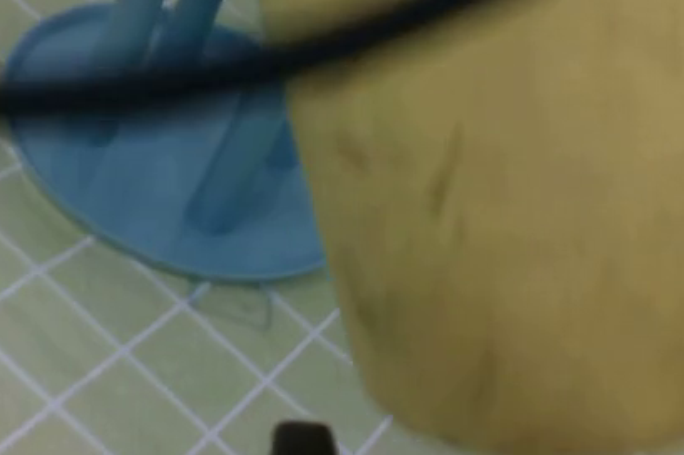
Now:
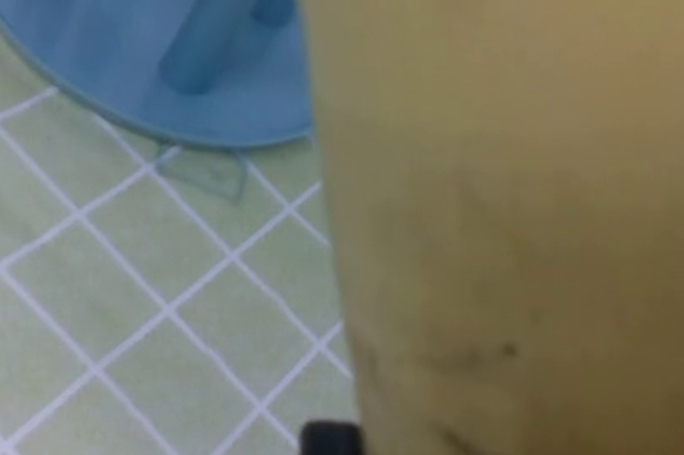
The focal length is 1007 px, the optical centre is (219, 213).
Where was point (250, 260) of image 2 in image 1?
[282, 383]
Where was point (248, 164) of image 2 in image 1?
[273, 295]
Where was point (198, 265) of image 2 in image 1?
[234, 391]
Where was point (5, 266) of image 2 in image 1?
[60, 403]
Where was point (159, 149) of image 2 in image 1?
[191, 286]
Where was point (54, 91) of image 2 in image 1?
[92, 239]
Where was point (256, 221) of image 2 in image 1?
[285, 347]
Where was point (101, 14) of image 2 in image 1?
[129, 168]
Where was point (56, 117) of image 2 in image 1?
[95, 263]
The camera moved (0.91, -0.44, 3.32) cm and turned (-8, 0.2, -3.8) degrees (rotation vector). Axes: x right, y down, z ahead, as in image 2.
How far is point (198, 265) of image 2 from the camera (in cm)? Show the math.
In image 1: (234, 391)
Lens distortion: small
Without the rotation = (234, 391) rotated by (8, -0.2, 3.8) degrees = (223, 249)
Disparity in x = 223 − 198 = 25 px
Pixels from centre = 223 − 219 = 4 px
Depth = (focal length × move right − pixels from centre × move ahead) ÷ disparity = (1007 × 0.91 − 4 × 3.32) ÷ 25 = (916.37 − 13.28) ÷ 25 = 903.09 ÷ 25 = 36.1 cm
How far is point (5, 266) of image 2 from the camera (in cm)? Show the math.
In image 1: (60, 403)
Lens distortion: small
Without the rotation = (60, 403) rotated by (8, -0.2, 3.8) degrees = (51, 250)
Disparity in x = 51 − 5 = 46 px
Pixels from centre = 51 − 219 = -168 px
Depth = (focal length × move right − pixels from centre × move ahead) ÷ disparity = (1007 × 0.91 − (-168) × 3.32) ÷ 46 = (916.37 − (-557.76)) ÷ 46 = 1474.13 ÷ 46 = 32.0 cm
